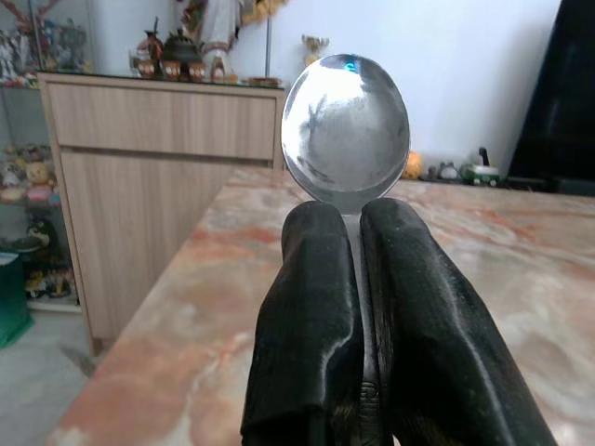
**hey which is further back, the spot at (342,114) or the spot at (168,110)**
spot at (168,110)

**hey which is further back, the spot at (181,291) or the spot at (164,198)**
spot at (164,198)

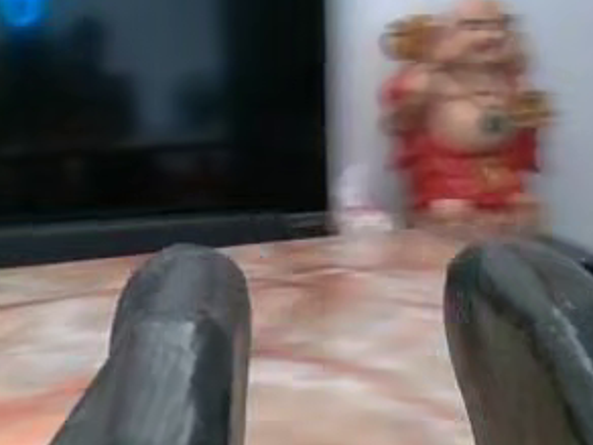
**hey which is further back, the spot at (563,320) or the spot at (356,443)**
spot at (356,443)

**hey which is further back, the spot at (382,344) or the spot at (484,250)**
spot at (382,344)

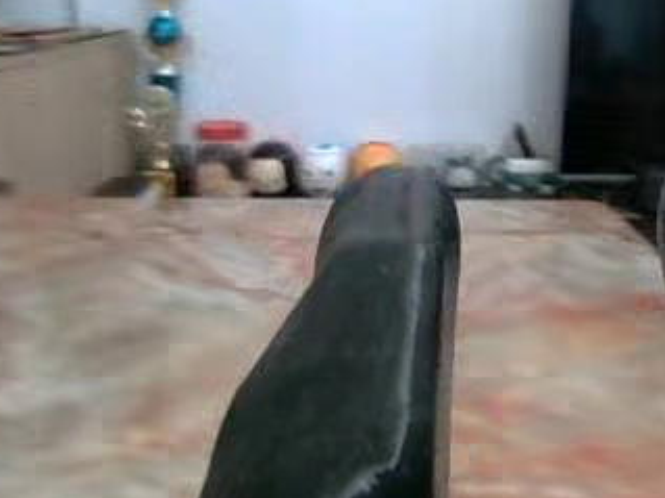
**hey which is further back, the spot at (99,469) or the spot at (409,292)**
spot at (99,469)

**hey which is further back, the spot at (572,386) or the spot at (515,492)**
spot at (572,386)

